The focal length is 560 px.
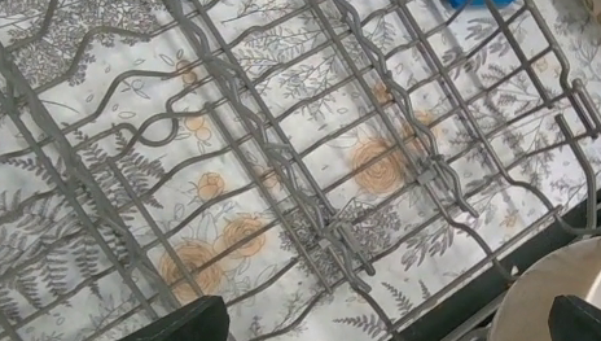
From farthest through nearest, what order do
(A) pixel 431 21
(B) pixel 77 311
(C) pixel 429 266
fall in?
(A) pixel 431 21
(C) pixel 429 266
(B) pixel 77 311

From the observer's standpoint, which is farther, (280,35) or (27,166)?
(280,35)

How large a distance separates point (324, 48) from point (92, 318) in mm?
234

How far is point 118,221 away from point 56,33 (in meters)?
0.124

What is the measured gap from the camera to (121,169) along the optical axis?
380 millimetres

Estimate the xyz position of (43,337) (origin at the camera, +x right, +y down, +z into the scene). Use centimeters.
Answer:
(-15.4, 10.3, 36.0)

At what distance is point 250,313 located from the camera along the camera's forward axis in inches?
14.76

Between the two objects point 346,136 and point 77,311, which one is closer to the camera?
point 77,311

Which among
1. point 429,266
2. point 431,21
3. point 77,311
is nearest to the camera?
point 77,311

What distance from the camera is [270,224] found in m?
0.376

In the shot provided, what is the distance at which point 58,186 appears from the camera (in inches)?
14.29

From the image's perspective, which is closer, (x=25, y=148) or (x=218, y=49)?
(x=25, y=148)

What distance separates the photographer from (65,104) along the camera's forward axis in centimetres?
38.3

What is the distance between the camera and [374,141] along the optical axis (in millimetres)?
403

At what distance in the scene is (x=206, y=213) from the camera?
1.254 ft

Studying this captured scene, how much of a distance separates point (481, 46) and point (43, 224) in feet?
1.057

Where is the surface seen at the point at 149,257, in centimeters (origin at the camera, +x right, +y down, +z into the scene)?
(-9.4, 5.6, 37.3)

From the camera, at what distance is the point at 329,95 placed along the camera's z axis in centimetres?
40.4

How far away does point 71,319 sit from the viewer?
363mm

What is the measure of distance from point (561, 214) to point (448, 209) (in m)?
0.098

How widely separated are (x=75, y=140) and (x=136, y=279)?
0.094 meters

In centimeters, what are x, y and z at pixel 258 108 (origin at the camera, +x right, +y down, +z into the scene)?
(-2.6, -4.1, 39.7)

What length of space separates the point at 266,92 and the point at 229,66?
3.1cm
